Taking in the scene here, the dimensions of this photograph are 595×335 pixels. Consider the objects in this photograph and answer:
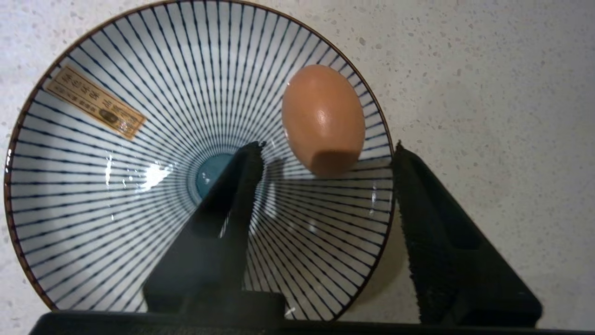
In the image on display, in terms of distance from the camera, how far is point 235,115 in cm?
17.1

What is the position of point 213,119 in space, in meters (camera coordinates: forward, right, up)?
(0.168, -0.048, 0.026)

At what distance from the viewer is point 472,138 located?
218 millimetres

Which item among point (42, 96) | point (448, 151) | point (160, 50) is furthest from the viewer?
point (448, 151)

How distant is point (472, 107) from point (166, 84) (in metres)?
0.21

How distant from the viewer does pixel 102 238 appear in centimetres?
15.0

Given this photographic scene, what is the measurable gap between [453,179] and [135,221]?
0.20 metres

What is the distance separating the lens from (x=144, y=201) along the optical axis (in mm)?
158

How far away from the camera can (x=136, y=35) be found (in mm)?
147

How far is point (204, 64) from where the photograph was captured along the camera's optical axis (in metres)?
0.16

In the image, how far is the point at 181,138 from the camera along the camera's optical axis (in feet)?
0.54

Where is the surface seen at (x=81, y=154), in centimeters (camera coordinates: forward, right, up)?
(14.9, -10.9, 0.6)

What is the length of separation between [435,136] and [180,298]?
0.645 feet

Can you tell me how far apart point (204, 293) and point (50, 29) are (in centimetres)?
17.8

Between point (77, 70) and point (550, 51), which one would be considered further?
point (550, 51)

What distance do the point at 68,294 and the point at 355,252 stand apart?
0.460 feet

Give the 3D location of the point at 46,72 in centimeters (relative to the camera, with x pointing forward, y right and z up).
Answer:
(13.1, -11.1, 4.1)

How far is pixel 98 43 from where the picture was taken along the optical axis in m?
0.14

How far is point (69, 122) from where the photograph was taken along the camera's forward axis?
0.475ft

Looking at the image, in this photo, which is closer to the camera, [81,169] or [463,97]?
[81,169]

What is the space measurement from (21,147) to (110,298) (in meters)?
0.08

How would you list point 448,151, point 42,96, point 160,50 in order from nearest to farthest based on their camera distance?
point 42,96, point 160,50, point 448,151

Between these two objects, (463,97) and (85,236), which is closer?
(85,236)
